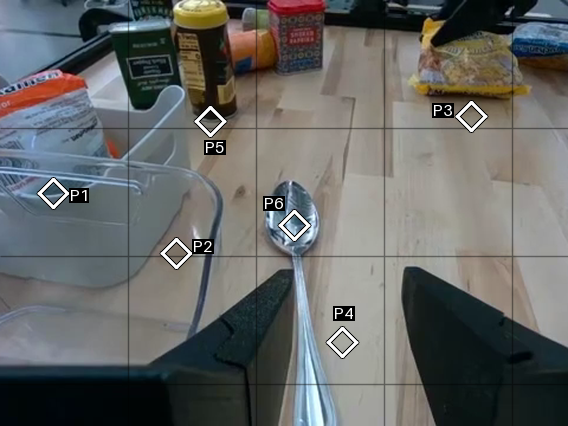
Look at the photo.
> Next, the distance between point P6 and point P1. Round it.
6 inches.
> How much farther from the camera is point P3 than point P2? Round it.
5 inches.
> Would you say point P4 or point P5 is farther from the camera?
Point P5.
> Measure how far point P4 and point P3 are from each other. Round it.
13 inches.
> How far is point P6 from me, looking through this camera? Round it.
11 inches.
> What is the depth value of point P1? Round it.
9 inches.
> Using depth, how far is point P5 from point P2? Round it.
7 inches.
